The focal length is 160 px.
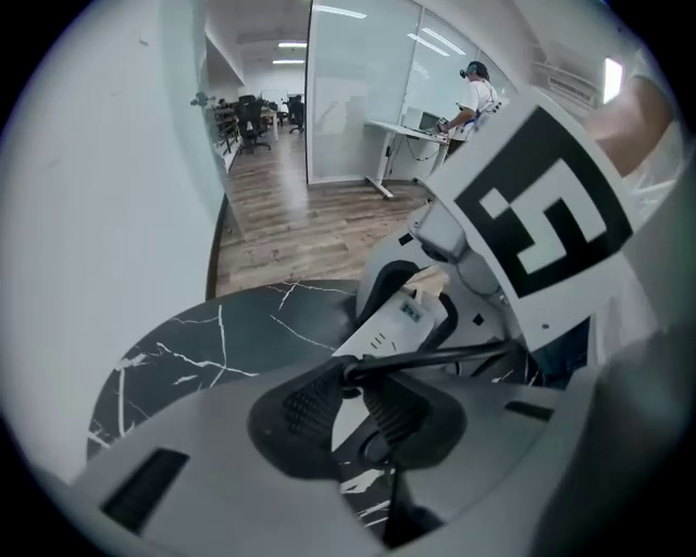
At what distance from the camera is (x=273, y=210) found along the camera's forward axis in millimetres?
1391

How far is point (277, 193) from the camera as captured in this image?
1.569 metres

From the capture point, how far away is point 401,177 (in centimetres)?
185.4

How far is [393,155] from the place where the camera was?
1.559 m

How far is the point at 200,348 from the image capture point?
0.131m

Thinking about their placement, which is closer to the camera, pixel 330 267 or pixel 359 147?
pixel 330 267

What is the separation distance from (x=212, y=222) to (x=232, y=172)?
149.5 centimetres

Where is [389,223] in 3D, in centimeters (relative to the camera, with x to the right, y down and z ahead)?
(39.4, -50.9, 143.9)

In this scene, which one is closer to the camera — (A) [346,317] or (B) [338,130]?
(A) [346,317]

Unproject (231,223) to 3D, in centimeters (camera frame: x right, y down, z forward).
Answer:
(-104.5, -49.9, 125.9)

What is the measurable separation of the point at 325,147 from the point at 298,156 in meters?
1.095

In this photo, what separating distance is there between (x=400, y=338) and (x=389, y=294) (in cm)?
4.1

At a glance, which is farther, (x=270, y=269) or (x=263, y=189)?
(x=263, y=189)

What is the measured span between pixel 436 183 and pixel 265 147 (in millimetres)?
3853

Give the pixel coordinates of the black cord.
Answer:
(436, 357)

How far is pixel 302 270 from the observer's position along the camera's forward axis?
1065 millimetres

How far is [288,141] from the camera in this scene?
267.2 cm

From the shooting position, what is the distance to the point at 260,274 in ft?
3.323
